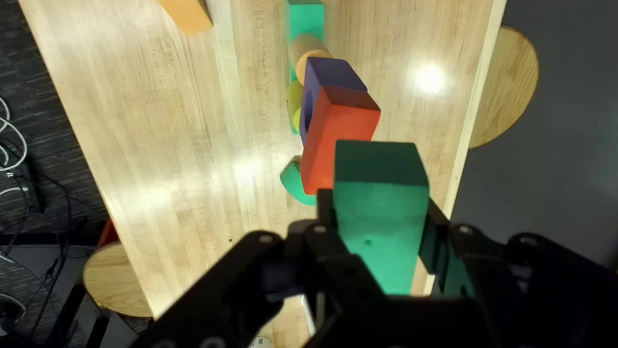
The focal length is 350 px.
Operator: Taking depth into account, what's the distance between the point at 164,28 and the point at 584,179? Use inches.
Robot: 99.9
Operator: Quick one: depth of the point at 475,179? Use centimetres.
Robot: 190.0
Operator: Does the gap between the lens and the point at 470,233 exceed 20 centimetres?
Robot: no
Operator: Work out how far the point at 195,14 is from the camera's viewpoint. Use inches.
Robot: 16.0
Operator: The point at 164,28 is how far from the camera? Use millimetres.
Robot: 436
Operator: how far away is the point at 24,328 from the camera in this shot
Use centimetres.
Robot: 184.4
